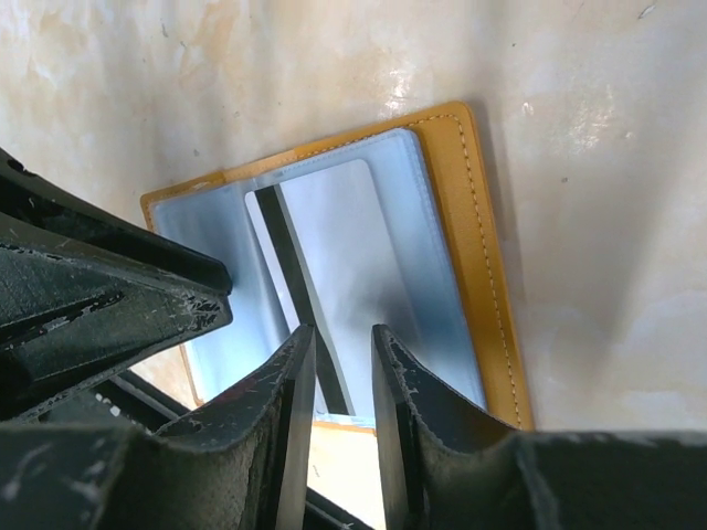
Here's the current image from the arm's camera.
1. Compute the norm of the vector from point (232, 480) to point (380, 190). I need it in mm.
Around 100 millimetres.
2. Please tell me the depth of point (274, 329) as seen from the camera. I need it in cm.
Around 18.0 centimetres.
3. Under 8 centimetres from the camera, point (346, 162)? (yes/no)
No.
